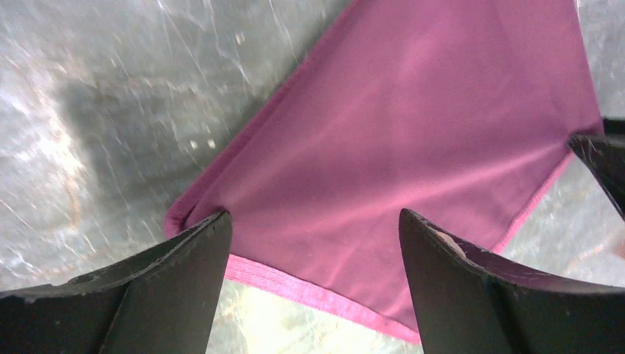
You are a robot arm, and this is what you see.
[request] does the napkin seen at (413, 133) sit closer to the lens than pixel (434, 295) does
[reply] no
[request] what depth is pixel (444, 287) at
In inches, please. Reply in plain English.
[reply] From the viewpoint of this photo, pixel (444, 287) is 3.8 inches away.
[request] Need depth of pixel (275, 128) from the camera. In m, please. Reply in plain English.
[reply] The distance from the camera to pixel (275, 128) is 0.145 metres.
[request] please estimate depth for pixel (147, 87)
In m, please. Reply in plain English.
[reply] The distance between the lens and pixel (147, 87) is 0.119 metres.
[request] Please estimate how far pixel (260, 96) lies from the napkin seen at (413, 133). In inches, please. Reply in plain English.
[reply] The distance of pixel (260, 96) from the napkin seen at (413, 133) is about 3.6 inches.
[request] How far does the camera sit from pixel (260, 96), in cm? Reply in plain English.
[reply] From where the picture was taken, pixel (260, 96) is about 14.0 centimetres away.
